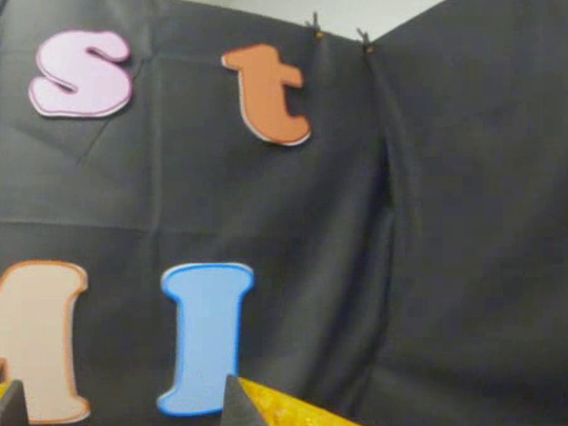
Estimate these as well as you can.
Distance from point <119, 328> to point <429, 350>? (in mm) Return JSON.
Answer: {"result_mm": 616}
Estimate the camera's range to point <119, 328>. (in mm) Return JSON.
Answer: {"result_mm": 567}
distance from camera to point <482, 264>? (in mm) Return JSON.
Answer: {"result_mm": 757}
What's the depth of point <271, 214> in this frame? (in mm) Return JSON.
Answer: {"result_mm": 784}
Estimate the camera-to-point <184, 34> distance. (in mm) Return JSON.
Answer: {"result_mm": 823}
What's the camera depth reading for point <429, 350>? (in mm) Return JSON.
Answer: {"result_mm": 781}
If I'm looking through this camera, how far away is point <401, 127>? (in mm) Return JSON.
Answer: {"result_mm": 1001}
